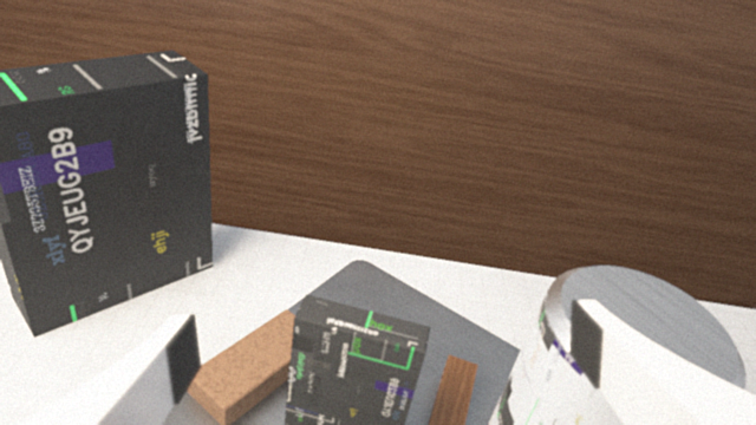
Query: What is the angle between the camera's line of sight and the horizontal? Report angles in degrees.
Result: 34
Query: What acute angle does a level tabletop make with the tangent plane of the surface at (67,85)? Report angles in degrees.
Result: 0
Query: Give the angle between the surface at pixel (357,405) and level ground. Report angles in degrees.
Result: 90
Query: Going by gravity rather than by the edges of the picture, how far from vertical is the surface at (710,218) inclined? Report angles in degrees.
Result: 0
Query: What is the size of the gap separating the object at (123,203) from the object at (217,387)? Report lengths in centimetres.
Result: 6.9
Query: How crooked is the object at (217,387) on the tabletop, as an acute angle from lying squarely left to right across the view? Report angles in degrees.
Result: 51
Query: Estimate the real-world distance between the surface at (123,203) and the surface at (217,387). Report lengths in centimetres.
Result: 10.7
